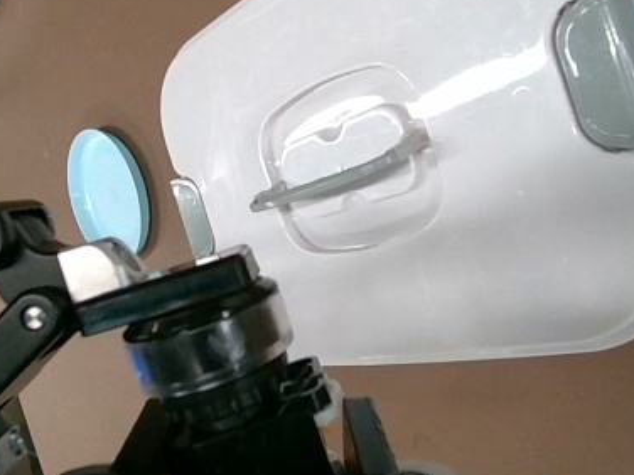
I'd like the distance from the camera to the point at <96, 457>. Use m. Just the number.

1.105

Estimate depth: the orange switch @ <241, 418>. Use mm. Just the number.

137

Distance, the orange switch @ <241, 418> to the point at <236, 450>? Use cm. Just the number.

0.6

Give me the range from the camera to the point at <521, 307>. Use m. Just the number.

0.320

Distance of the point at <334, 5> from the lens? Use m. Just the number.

0.345

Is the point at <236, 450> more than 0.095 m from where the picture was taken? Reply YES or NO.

YES

